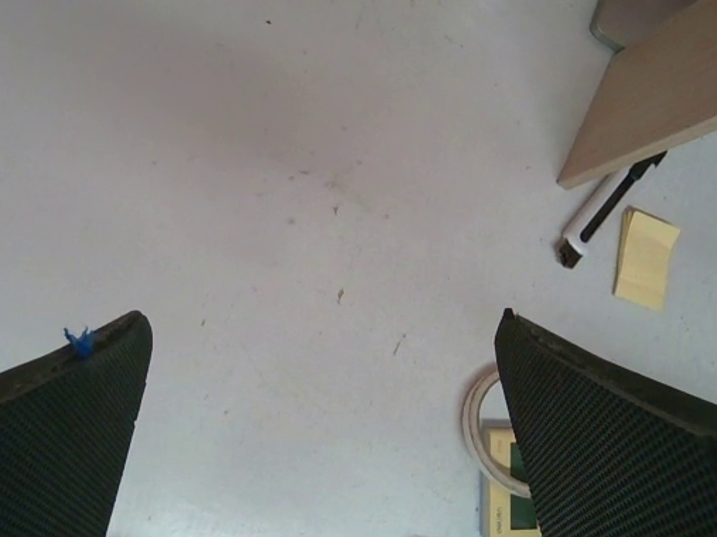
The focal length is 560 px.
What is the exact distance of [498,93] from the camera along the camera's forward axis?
0.469 meters

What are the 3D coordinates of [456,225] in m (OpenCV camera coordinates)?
(0.075, -0.034, 0.437)

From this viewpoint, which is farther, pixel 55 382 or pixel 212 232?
pixel 212 232

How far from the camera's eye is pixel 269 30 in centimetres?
41.0

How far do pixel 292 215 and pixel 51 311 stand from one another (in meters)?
0.168

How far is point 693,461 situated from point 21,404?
0.097 m

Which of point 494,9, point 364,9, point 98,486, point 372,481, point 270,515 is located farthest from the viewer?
point 494,9

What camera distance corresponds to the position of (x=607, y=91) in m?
0.486

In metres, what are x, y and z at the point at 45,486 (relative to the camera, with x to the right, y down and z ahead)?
(-0.054, 0.038, 0.093)

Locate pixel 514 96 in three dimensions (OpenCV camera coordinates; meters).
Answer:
(0.131, -0.146, 0.475)

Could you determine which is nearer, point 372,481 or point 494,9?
point 372,481

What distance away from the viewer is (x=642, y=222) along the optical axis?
1.590 ft

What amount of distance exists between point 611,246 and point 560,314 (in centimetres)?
8.1

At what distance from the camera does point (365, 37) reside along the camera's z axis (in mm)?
436

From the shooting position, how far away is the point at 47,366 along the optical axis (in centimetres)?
10.3

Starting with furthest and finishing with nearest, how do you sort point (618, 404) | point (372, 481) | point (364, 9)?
point (364, 9) > point (372, 481) > point (618, 404)

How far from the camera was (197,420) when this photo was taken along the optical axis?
1.159 feet

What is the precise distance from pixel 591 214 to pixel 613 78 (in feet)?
0.411

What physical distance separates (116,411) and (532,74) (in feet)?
1.513

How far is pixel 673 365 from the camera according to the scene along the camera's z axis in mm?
486

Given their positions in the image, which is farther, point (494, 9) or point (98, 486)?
point (494, 9)

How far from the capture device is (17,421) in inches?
3.33

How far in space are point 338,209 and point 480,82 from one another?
0.172 m
